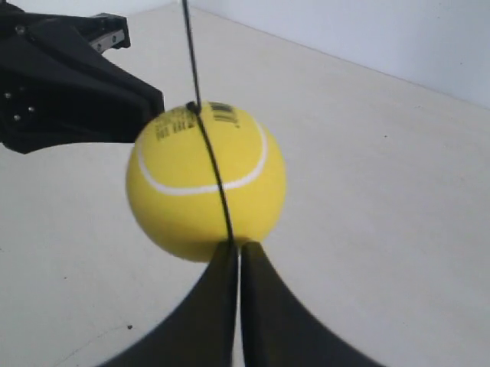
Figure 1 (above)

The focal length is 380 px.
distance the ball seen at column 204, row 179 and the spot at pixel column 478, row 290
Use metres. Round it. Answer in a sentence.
The distance of the ball seen at column 204, row 179 from the spot at pixel column 478, row 290 is about 0.28 m.
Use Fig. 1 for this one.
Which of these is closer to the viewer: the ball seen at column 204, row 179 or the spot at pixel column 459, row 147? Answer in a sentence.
Of the ball seen at column 204, row 179 and the spot at pixel column 459, row 147, the lower depth value goes to the ball seen at column 204, row 179.
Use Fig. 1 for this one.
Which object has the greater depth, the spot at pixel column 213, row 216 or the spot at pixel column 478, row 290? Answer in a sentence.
Between the spot at pixel column 478, row 290 and the spot at pixel column 213, row 216, the one that lies farther from the camera is the spot at pixel column 478, row 290.
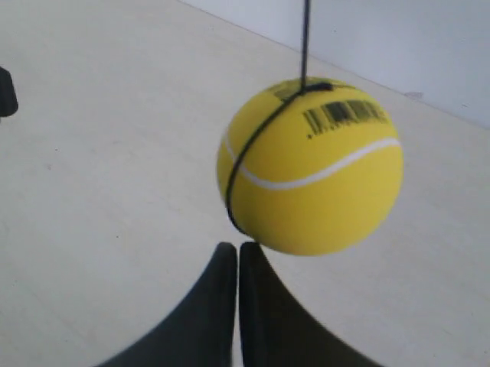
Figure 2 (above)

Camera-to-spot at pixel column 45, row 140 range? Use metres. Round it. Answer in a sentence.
In this image, the depth of the spot at pixel column 45, row 140 is roughly 0.38 m.
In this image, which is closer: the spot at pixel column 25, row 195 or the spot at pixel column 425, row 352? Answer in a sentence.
In the comparison between the spot at pixel column 25, row 195 and the spot at pixel column 425, row 352, the closer to the camera is the spot at pixel column 425, row 352.
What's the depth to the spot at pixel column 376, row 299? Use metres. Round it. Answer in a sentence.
Seen from the camera, the spot at pixel column 376, row 299 lies at a depth of 0.29 m.
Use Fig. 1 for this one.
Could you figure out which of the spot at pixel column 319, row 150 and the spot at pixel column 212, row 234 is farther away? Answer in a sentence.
Comparing how far the spot at pixel column 319, row 150 and the spot at pixel column 212, row 234 are from the camera, the farther is the spot at pixel column 319, row 150.
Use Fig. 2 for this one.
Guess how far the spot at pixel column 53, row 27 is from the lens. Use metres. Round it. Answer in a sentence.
As far as I can tell, the spot at pixel column 53, row 27 is 0.56 m from the camera.
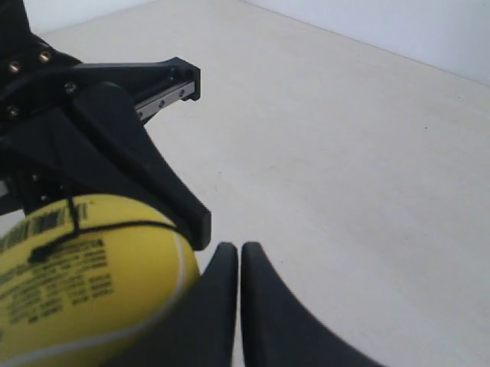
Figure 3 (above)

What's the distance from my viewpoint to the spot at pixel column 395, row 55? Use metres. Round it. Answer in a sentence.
As far as I can tell, the spot at pixel column 395, row 55 is 0.59 m from the camera.
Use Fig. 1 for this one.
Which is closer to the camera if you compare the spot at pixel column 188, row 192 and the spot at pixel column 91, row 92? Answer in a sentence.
Checking the spot at pixel column 188, row 192 against the spot at pixel column 91, row 92, the one with less depth is the spot at pixel column 188, row 192.
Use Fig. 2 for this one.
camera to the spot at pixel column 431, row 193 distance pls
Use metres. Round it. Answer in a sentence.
The estimated depth of the spot at pixel column 431, row 193 from the camera is 0.38 m.
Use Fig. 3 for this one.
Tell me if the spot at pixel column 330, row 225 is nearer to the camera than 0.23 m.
no
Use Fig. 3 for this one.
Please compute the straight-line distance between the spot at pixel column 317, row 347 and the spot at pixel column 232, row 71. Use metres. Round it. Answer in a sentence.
The real-world distance between the spot at pixel column 317, row 347 and the spot at pixel column 232, row 71 is approximately 0.55 m.
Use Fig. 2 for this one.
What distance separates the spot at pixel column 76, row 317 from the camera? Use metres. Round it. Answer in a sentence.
The depth of the spot at pixel column 76, row 317 is 0.26 m.
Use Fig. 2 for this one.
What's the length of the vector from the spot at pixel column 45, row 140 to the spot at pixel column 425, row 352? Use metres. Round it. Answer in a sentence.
Between the spot at pixel column 45, row 140 and the spot at pixel column 425, row 352, the distance is 0.38 m.
